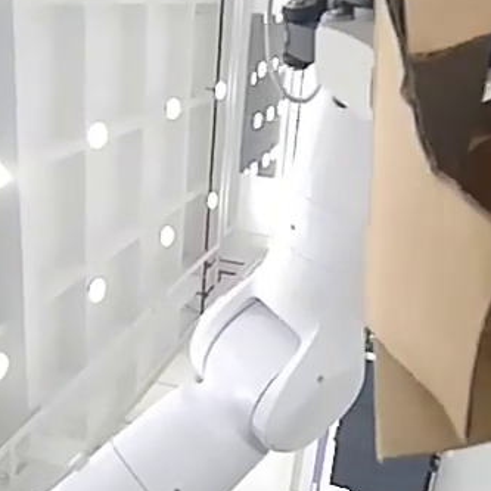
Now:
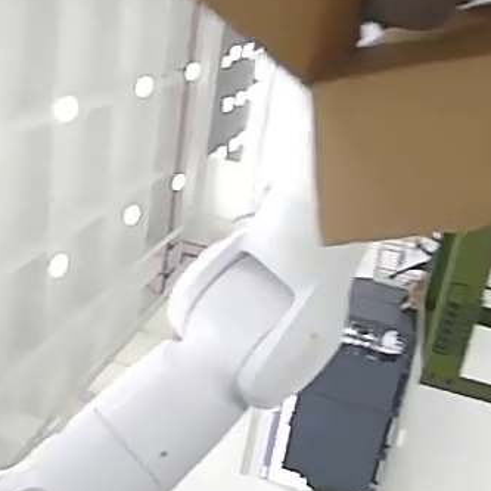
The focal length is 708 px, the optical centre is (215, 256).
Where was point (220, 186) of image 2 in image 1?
[254, 203]
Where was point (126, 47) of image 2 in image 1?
[153, 70]
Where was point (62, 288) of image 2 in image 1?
[102, 312]
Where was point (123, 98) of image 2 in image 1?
[153, 120]
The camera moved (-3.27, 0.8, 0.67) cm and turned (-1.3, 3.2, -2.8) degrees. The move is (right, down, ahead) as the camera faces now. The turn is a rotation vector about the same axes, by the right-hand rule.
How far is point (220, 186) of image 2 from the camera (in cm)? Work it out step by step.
Same point in image 1: (254, 203)
Lens distortion: small
With the camera's turn undone = (254, 203) rotated by (1.3, -3.2, 2.8) degrees = (217, 188)
Shift in x = 217 - 220 = -3 px, too small to triangulate
Estimated depth ≈ 685.4 cm
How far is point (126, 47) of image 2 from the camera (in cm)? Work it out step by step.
Same point in image 1: (153, 70)
Lens distortion: small
With the camera's turn undone = (153, 70) rotated by (1.3, -3.2, 2.8) degrees = (122, 48)
Shift in x = 122 - 126 = -4 px, too small to triangulate
Estimated depth ≈ 595.7 cm
